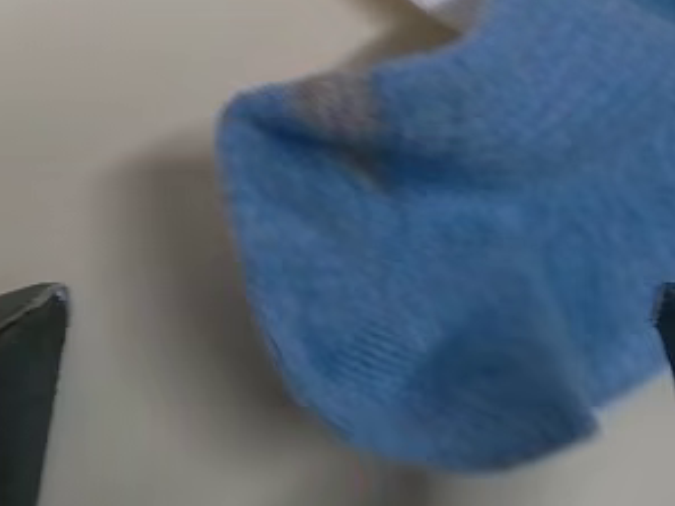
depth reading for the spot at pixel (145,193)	12 centimetres
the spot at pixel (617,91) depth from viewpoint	12 centimetres
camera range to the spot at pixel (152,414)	10 centimetres
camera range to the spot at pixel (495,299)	12 centimetres
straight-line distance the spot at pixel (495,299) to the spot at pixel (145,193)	5 centimetres
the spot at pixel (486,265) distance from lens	12 centimetres
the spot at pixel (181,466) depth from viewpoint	10 centimetres
